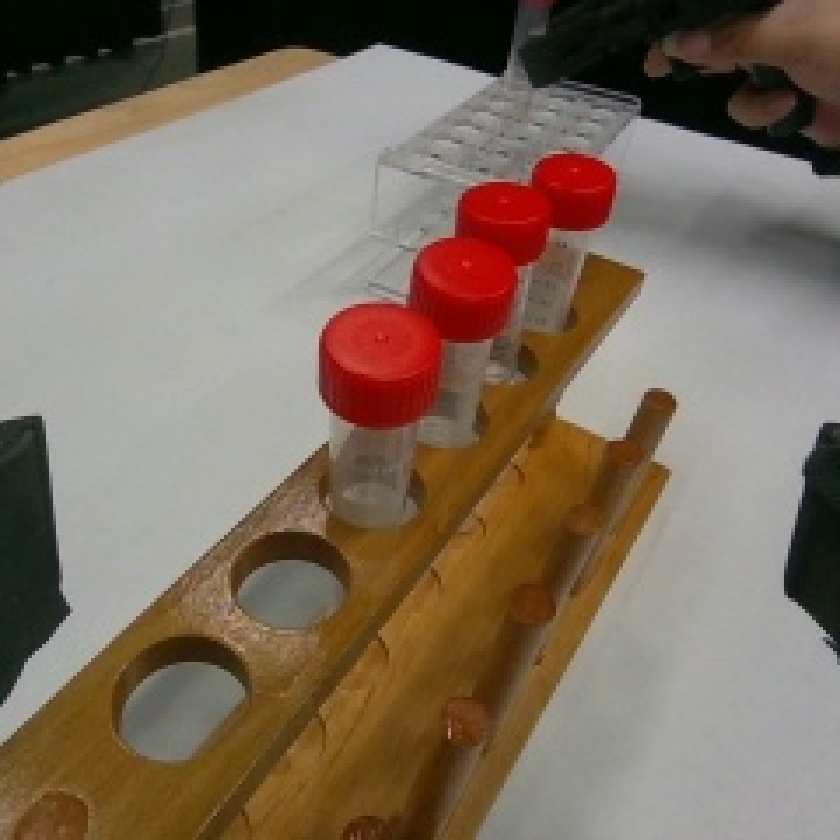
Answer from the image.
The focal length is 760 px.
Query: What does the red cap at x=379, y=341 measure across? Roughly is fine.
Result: 0.02 meters.
